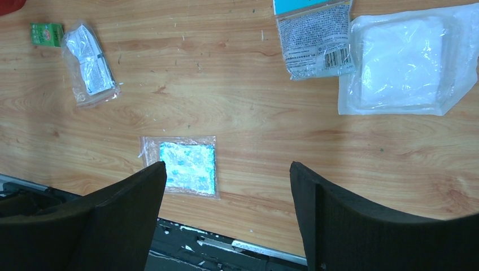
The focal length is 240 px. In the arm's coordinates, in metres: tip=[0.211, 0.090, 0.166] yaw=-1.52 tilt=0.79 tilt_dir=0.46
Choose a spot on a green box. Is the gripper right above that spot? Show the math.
Green box: at (47, 32)
Spot straight below the gripper: (280, 131)
Error right in the picture ~ -0.365 m
Error up in the picture ~ 0.141 m
Picture right, in the arm's axes = (cos(yaw), sin(yaw)) = (cos(-1.52), sin(-1.52)) = (0.051, -0.999)
Picture up, in the arm's axes = (-sin(yaw), cos(yaw)) = (0.999, 0.051)
Move = error right * picture right + error up * picture up = -0.365 * (0.051, -0.999) + 0.141 * (0.999, 0.051) = (0.122, 0.372) m
Goal = tip + move = (0.211, 0.090) + (0.122, 0.372) = (0.333, 0.462) m
Distance to move = sqrt(0.122**2 + 0.372**2) = 0.391 m
Lined up (within 0.02 m)? 0.391 >= 0.02, so no
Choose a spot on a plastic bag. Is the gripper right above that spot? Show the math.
Plastic bag: at (414, 47)
Spot straight below the gripper: (280, 131)
Error right in the picture ~ 0.120 m
Error up in the picture ~ 0.084 m
Picture right, in the arm's axes = (cos(yaw), sin(yaw)) = (cos(-1.52), sin(-1.52)) = (0.051, -0.999)
Picture up, in the arm's axes = (-sin(yaw), cos(yaw)) = (0.999, 0.051)
Move = error right * picture right + error up * picture up = 0.120 * (0.051, -0.999) + 0.084 * (0.999, 0.051) = (0.090, -0.116) m
Goal = tip + move = (0.211, 0.090) + (0.090, -0.116) = (0.301, -0.026) m
Distance to move = sqrt(0.090**2 + (-0.116)**2) = 0.147 m
Lined up (within 0.02 m)? 0.147 >= 0.02, so no
